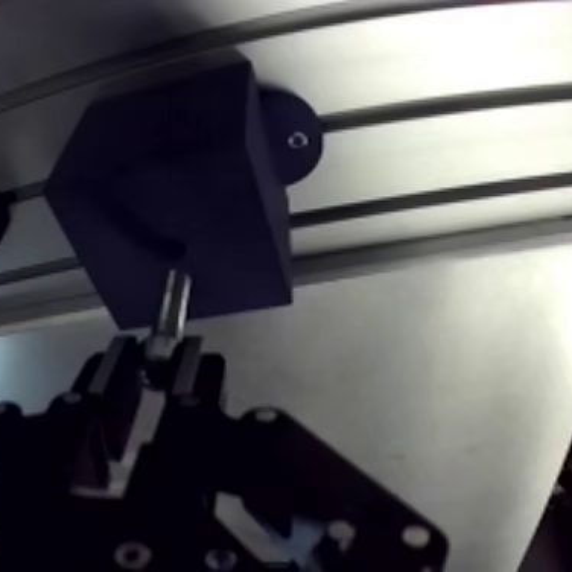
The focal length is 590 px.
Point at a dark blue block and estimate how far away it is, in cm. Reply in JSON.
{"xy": [165, 189], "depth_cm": 19.2}
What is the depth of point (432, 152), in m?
0.26
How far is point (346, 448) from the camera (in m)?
0.41
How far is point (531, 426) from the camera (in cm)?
39.5
